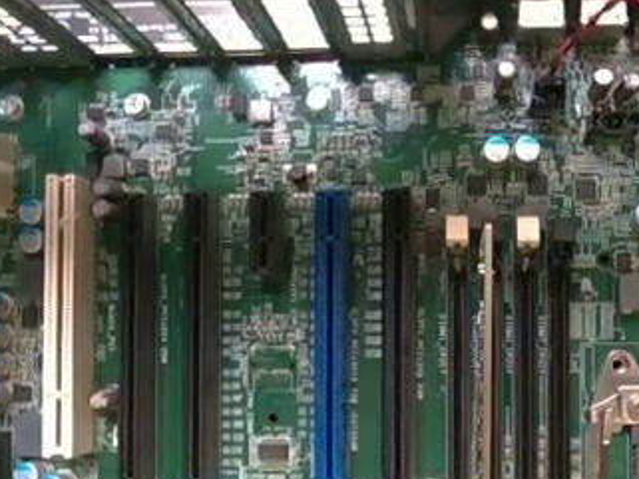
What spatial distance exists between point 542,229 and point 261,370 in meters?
0.098

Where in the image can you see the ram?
[486,418]

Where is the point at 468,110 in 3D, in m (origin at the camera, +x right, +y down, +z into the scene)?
(0.047, -0.040, 0.247)

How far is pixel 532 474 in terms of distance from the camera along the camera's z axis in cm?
22.6

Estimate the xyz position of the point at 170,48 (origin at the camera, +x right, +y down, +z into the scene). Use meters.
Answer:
(-0.045, -0.059, 0.259)

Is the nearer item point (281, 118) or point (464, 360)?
point (464, 360)

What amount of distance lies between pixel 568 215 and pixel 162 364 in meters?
0.136

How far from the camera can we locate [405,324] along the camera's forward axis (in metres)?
0.238

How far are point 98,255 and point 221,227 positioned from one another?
1.59 inches

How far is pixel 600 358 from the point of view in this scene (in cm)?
22.9

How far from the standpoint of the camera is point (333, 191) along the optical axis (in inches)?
9.55

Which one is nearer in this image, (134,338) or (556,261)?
(556,261)

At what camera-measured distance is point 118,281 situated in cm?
25.8

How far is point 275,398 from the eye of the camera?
0.807ft

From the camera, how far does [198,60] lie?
0.863ft

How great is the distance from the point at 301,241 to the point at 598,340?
0.097 meters

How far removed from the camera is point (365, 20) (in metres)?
0.227
